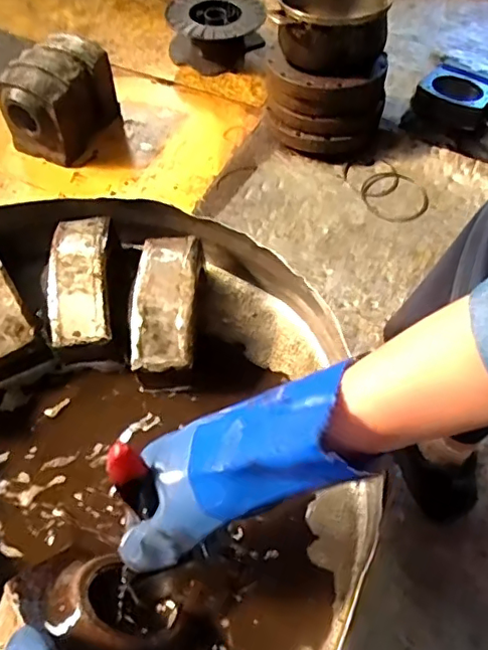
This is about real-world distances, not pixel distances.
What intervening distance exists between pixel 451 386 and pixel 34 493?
38.2cm

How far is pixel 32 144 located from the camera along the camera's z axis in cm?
118.8

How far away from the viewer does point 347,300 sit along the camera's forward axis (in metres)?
0.96

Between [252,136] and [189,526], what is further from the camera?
[252,136]

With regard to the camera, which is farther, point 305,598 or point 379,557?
point 379,557

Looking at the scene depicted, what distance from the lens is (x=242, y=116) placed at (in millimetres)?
1213

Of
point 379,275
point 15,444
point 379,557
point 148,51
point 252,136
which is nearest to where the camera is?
point 15,444

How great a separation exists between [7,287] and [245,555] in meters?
0.34

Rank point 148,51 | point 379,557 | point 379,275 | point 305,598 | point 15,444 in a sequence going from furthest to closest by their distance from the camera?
point 148,51, point 379,275, point 379,557, point 15,444, point 305,598

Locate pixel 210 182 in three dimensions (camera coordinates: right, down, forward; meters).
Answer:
(-0.066, -0.284, 1.149)

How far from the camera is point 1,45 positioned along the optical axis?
1409mm

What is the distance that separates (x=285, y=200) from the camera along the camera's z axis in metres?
1.07

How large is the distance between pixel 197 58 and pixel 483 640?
121.3 cm

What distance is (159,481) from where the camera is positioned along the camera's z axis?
0.40 m

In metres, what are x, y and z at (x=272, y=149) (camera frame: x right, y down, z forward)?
(0.054, -0.337, 1.098)

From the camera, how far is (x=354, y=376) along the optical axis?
0.36 m

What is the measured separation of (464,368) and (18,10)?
5.333ft

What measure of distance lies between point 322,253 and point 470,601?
58.2cm

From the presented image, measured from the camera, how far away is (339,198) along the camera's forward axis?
104.2 centimetres

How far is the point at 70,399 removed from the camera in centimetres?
57.8

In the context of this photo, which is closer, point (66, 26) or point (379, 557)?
point (379, 557)

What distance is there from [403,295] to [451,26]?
2.311 feet

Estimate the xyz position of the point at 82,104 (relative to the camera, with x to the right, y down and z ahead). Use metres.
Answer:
(-0.326, -0.446, 1.165)
